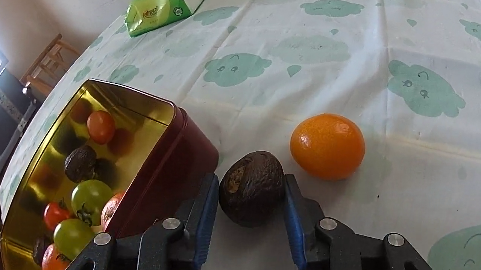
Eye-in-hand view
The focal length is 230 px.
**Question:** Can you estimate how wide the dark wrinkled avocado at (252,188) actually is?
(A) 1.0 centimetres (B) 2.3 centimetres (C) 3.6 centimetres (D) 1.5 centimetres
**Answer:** C

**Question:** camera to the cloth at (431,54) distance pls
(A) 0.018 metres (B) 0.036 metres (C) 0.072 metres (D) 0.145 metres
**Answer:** D

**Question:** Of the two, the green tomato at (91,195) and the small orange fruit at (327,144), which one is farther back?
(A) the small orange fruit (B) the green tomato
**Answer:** B

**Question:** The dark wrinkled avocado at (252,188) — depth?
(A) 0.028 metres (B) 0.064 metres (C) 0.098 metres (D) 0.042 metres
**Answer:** C

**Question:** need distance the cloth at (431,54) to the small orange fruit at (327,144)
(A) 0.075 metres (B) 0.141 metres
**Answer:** B

